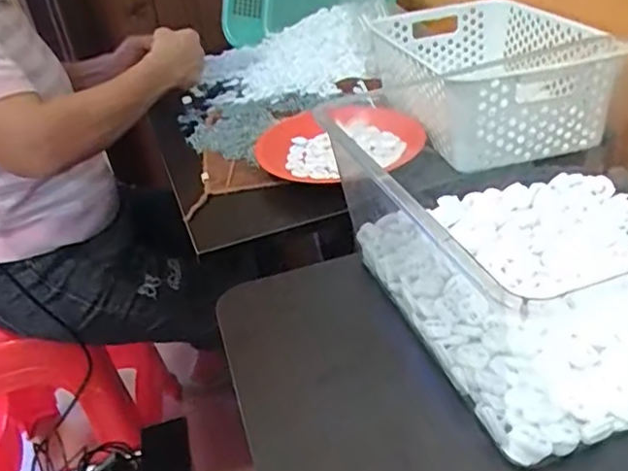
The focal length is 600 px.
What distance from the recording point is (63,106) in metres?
0.687

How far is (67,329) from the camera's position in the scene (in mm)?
894

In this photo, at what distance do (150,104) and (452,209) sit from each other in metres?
0.494

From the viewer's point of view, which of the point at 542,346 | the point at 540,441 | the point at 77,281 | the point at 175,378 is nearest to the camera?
the point at 540,441

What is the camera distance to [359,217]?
0.548 meters

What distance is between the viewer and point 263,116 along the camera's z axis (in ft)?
2.887

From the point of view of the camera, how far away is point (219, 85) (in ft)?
3.505

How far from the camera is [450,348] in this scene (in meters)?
0.414

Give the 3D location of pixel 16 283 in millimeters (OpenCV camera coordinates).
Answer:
(-403, 64, 812)

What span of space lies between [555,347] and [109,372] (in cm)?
83.9

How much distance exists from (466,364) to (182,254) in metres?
0.653

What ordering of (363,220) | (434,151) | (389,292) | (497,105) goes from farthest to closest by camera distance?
(434,151) → (497,105) → (363,220) → (389,292)

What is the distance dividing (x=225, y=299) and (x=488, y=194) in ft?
0.861

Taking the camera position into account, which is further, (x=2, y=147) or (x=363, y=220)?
(x=2, y=147)

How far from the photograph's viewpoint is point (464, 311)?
17.35 inches

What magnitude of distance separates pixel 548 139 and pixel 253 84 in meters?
0.582

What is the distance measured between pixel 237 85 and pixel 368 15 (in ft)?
0.872

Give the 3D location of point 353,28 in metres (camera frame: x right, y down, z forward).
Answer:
(0.072, -0.375, 1.088)

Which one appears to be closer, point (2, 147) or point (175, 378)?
point (2, 147)

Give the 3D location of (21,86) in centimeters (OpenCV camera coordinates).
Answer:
(-30.8, -15.7, 63.2)

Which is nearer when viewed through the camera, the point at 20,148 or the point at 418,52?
the point at 20,148

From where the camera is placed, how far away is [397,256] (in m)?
0.499

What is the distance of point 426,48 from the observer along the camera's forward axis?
891mm
